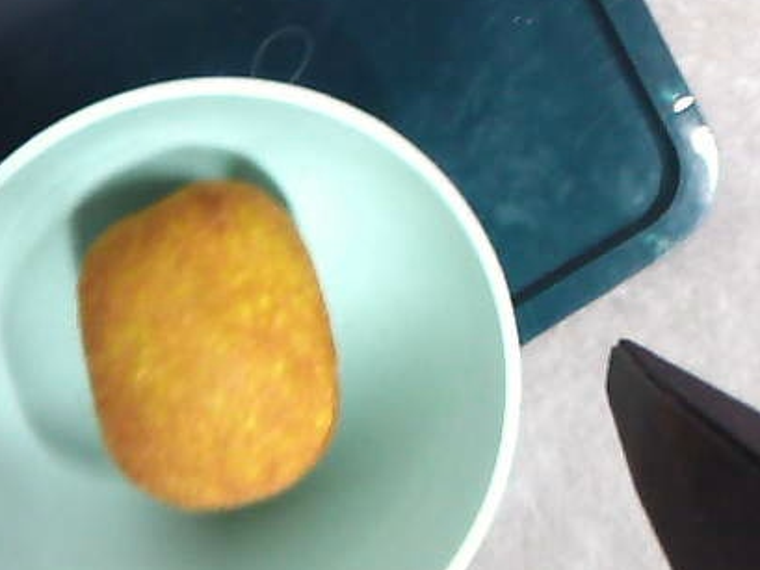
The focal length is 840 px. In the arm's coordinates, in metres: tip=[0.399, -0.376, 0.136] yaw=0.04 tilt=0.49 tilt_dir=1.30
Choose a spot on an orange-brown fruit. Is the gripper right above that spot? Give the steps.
Orange-brown fruit: at (205, 327)
Where the gripper would land: (262, 333)
Gap right in the picture: about -0.012 m
Gap up in the picture: about 0.001 m
Picture right, in the arm's axes = (cos(yaw), sin(yaw)) = (cos(0.04), sin(0.04)) = (0.999, 0.040)
Picture up, in the arm's axes = (-sin(yaw), cos(yaw)) = (-0.040, 0.999)
Move = gap right * picture right + gap up * picture up = -0.012 * (0.999, 0.040) + 0.001 * (-0.040, 0.999) = (-0.012, 0.001) m
New position = tip + move = (0.399, -0.376) + (-0.012, 0.001) = (0.387, -0.375) m
Distance to move = sqrt((-0.012)^2 + 0.001^2) = 0.012 m
Lined up (within 0.02 m)? 0.012 < 0.02, so yes
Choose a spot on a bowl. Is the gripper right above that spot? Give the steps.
Bowl: at (380, 531)
Where the gripper would land: (262, 333)
Gap right in the picture: about 0.027 m
Gap up in the picture: about -0.045 m
Picture right, in the arm's axes = (cos(yaw), sin(yaw)) = (cos(0.04), sin(0.04)) = (0.999, 0.040)
Picture up, in the arm's axes = (-sin(yaw), cos(yaw)) = (-0.040, 0.999)
Move = gap right * picture right + gap up * picture up = 0.027 * (0.999, 0.040) + (-0.045) * (-0.040, 0.999) = (0.029, -0.044) m
New position = tip + move = (0.399, -0.376) + (0.029, -0.044) = (0.428, -0.420) m
Distance to move = sqrt(0.029^2 + (-0.044)^2) = 0.053 m
Lined up (within 0.02 m)? 0.053 >= 0.02, so no
